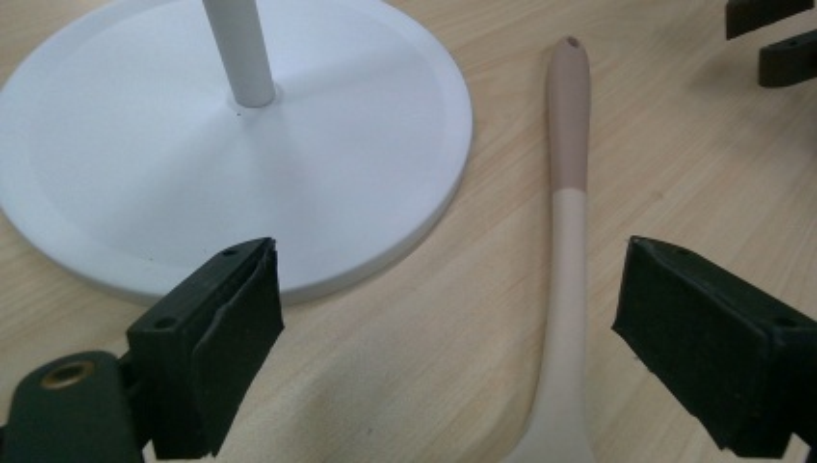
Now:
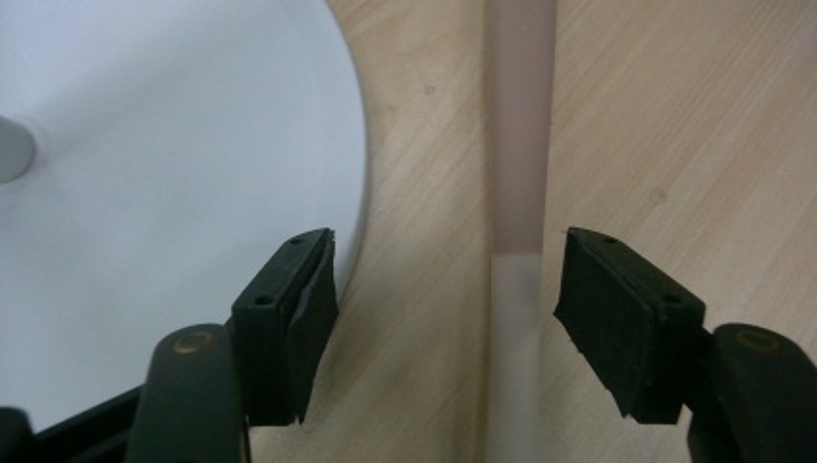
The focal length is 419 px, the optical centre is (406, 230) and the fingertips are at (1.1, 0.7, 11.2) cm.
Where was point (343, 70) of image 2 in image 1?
[461, 89]
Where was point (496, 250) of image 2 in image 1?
[557, 187]
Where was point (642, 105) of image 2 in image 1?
[644, 146]
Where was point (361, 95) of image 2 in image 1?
[470, 103]
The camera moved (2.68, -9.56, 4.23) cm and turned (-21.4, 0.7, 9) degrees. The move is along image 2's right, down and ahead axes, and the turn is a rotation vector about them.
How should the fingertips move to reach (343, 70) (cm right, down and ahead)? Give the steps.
In image 1: (461, 89)
Lens distortion: small
Without the rotation = (461, 89) rotated by (21.4, -0.7, -9) degrees = (426, -130)
Shift in y = -130 - 70 = -200 px
Pixels from centre = -130 - 230 = -360 px
Depth = (focal length · move down - pixels from centre · move ahead) / shift = (419 · (-9.56) - (-360) · 4.23) / (-200) = (-4005.64 - (-1522.8)) / (-200) = -2482.84 / (-200) = 12.4 cm
Right of the camera = (x - centre x) · depth / focal length = (343 - 406) · 12.4 / 419 = -1.9 cm
Down from the camera = (y - centre y) · depth / focal length = (70 - 230) · 12.4 / 419 = -4.7 cm
Offset = (right, down, depth) - fingertips = (-1.9, -4.7, 12.4) - (1.1, 0.7, 11.2) = (-3.0, -5.4, 1.2) cm
Between the fingers? no
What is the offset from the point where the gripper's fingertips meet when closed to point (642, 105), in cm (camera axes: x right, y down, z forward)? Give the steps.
In image 1: (644, 146)
Lens distortion: small
Without the rotation = (644, 146) rotated by (21.4, -0.7, -9) degrees = (648, -83)
Shift in y = -83 - 105 = -188 px
Pixels from centre = -83 - 230 = -313 px
Depth = (focal length · move down - pixels from centre · move ahead) / shift = (419 · (-9.56) - (-313) · 4.23) / (-188) = (-4005.64 - (-1323.99)) / (-188) = -2681.65 / (-188) = 14.3 cm
Right of the camera = (x - centre x) · depth / focal length = (642 - 406) · 14.3 / 419 = 8.1 cm
Down from the camera = (y - centre y) · depth / focal length = (105 - 230) · 14.3 / 419 = -4.3 cm
Offset = (right, down, depth) - fingertips = (8.1, -4.3, 14.3) - (1.1, 0.7, 11.2) = (7.0, -5.0, 3.1) cm
Between the fingers? no
